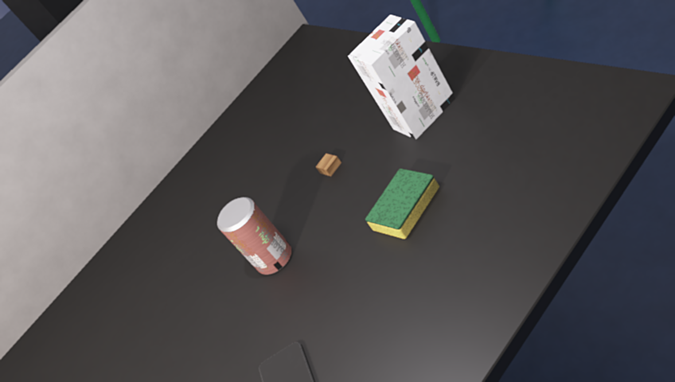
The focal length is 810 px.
[request] Which is further off, the can at 254,235 or point 370,97?
[reply] point 370,97
[request] Which is further off, the sponge at 402,203 or point 356,148?
[reply] point 356,148
[request] I want to know how far point 384,216 is from the camera. (Unit: feet) Digits only.
[reply] 4.0
[request] The box at 403,76: less than 2.4 feet from camera? (Y/N)
[reply] N
[request] Work out which of point 287,376 and the block at 328,165 is closer to the camera.
[reply] point 287,376
[request] which one is more distant point 244,238 or point 216,84
[reply] point 216,84
